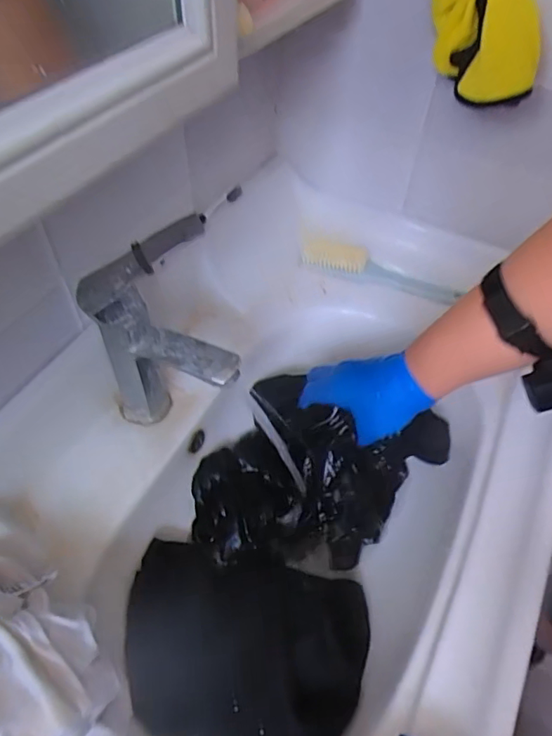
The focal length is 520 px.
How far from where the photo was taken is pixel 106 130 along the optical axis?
0.889ft

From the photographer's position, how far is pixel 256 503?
589 millimetres

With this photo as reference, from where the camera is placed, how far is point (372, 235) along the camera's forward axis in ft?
2.50

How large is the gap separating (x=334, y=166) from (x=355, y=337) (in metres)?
0.30

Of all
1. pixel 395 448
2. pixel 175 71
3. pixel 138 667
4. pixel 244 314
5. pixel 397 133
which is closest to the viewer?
pixel 175 71

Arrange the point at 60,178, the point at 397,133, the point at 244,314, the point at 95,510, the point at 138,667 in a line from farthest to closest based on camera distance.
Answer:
the point at 397,133 > the point at 244,314 > the point at 95,510 > the point at 138,667 > the point at 60,178

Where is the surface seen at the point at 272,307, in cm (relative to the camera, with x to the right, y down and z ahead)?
(-0.5, -8.0, 69.0)

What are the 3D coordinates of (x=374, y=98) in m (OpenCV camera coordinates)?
(0.143, -0.389, 0.748)

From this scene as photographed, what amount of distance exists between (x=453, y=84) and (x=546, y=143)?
0.13 m

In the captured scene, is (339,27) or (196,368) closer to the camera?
(196,368)

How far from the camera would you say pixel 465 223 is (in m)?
0.72

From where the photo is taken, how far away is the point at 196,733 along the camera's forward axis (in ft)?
1.38

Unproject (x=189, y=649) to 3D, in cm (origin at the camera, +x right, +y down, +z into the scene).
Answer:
(-7.8, 25.3, 46.6)

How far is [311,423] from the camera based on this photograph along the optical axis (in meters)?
0.56

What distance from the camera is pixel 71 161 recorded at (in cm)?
25.7

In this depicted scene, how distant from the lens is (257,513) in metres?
0.58

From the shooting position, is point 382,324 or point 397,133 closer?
point 382,324

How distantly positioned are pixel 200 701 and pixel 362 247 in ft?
1.93

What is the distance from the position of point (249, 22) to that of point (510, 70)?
0.28m

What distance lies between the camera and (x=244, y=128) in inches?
28.18

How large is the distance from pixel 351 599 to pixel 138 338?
1.132 feet

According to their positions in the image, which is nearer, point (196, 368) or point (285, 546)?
point (196, 368)

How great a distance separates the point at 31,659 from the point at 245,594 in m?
0.23
